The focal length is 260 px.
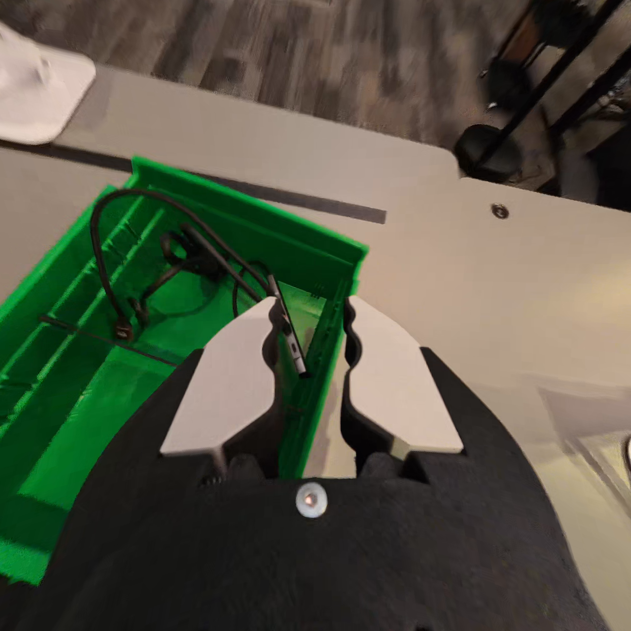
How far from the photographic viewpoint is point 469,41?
1.991 m

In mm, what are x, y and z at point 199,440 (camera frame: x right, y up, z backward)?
(-28, -30, -65)

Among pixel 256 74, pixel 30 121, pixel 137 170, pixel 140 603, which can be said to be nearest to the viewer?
pixel 140 603

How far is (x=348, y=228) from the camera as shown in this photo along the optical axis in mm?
358

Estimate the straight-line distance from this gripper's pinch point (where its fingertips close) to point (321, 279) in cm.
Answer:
14.1

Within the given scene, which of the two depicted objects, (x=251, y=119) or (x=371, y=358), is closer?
(x=371, y=358)

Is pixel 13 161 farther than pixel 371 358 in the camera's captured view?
Yes

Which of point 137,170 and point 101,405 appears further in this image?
point 101,405

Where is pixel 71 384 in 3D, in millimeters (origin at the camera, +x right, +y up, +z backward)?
(-204, -58, -222)

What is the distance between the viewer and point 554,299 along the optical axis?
41.0 cm

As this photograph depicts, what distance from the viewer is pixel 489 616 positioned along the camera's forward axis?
1.48 inches

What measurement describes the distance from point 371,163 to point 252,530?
0.458 meters

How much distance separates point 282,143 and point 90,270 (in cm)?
30.8

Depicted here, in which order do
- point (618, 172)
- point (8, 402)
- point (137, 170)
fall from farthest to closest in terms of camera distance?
point (618, 172) > point (137, 170) > point (8, 402)

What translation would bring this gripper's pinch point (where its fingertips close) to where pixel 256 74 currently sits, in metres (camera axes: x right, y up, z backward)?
(-0.336, 1.364, -1.363)

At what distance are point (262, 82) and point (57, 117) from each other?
1570 mm

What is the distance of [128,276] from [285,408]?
19.4 cm

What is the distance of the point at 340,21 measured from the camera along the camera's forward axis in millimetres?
1829

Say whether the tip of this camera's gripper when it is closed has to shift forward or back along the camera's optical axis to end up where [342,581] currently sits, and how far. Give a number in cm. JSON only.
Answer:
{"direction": "back", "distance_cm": 10.4}

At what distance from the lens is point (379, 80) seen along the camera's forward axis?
1.664m

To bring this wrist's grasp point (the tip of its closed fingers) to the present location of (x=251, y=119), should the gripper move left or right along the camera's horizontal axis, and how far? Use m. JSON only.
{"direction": "left", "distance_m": 0.093}

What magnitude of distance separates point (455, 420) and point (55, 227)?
41.4cm

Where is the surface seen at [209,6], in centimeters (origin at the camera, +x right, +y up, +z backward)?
(-66.2, 193.9, -165.9)

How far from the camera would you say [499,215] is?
1.493 ft

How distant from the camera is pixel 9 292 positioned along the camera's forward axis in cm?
26.4

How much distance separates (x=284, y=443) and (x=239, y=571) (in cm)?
18.8

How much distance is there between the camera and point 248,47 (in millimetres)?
1578
